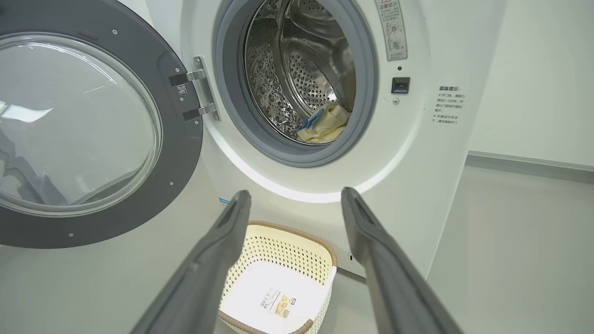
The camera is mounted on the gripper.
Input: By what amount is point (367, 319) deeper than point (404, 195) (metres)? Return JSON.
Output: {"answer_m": 0.121}
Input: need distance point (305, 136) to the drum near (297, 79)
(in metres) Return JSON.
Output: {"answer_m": 0.206}
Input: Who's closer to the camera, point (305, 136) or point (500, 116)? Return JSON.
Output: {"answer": "point (305, 136)"}
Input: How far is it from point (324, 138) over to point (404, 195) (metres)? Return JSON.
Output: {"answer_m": 0.309}
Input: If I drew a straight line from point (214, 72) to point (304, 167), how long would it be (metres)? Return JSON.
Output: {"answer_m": 0.262}
